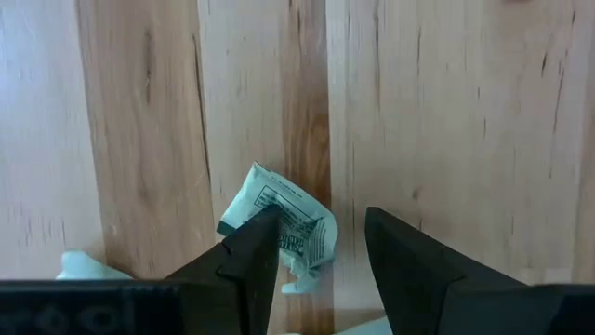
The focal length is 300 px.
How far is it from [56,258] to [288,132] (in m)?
0.108

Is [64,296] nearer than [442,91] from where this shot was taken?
Yes

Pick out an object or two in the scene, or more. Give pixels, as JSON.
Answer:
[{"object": "crumpled sachet", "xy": [284, 223]}]

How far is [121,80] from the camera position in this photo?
0.111 m

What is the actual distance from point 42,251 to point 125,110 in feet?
0.226

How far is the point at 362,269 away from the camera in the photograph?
118 millimetres

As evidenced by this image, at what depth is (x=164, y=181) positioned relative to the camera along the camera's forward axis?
11.6 cm

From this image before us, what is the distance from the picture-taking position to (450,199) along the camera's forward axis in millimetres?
113

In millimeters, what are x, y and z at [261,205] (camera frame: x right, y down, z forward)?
(-14, 13, 113)

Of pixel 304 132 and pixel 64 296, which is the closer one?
pixel 64 296

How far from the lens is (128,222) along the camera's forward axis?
0.389 feet

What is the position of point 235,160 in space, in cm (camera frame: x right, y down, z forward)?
(-2.4, -0.4, 11.4)

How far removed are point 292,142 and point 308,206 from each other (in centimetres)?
2.4

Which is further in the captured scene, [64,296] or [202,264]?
[202,264]

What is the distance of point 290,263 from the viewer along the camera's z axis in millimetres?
115

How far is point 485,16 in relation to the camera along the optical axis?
10.4 centimetres

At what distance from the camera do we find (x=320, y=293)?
12.0 cm

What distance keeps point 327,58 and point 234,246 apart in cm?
7.3
